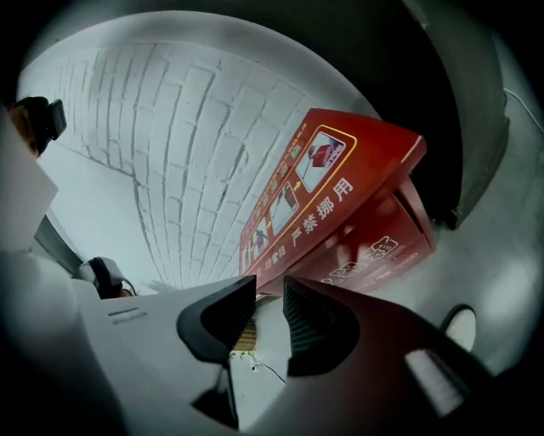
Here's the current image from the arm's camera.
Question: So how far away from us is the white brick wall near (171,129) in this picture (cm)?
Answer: 22.6 cm

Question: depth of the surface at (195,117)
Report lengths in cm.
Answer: 22.0 cm

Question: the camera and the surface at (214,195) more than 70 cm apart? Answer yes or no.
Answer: No

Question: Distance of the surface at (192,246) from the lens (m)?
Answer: 0.531 m

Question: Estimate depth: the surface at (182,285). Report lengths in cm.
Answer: 90.7 cm

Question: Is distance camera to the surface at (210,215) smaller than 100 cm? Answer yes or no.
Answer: Yes

